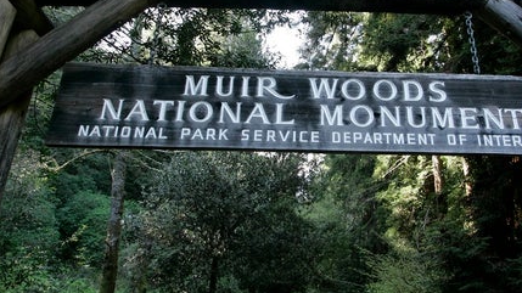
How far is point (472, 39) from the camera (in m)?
2.66
